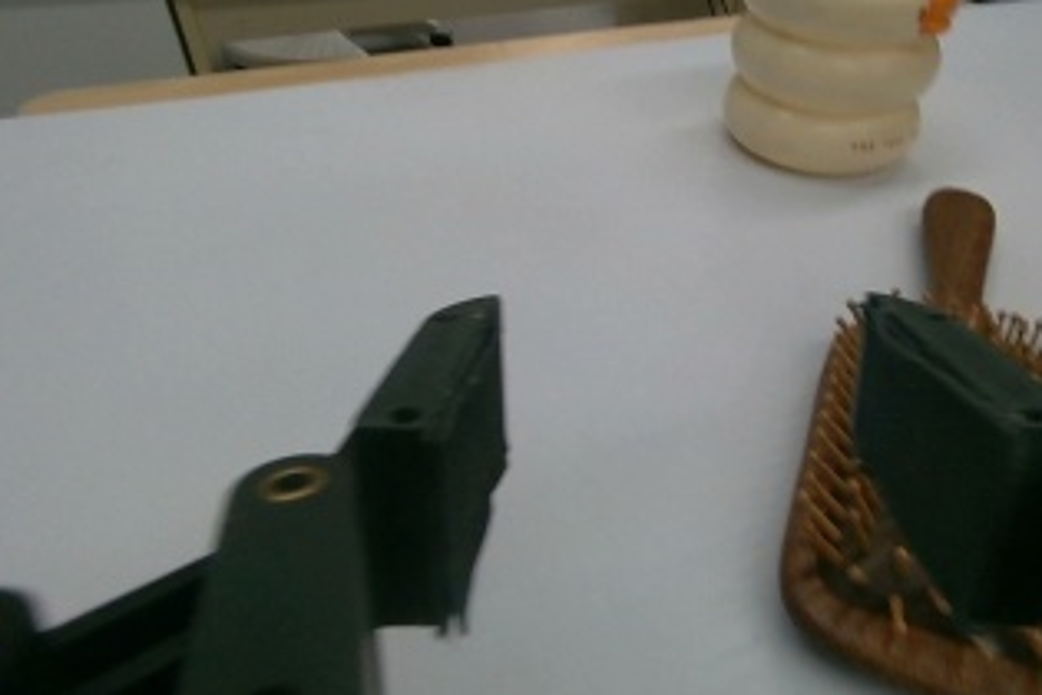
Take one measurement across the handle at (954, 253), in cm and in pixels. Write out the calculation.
Actual span: about 2.5 cm
Edges: (927, 253), (990, 253)
Span in pixels = 990 - 927 = 63 px
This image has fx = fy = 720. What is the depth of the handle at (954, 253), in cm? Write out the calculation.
Distance = focal length * actual span / span in pixels = 720 * 2.5 / 63 = 28.6 cm
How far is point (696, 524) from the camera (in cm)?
20.0
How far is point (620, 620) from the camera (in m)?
0.178
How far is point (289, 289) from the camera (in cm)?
27.5
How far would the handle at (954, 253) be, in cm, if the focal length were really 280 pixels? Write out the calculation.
Distance = focal length * actual span / span in pixels = 280 * 2.5 / 63 = 11.1 cm
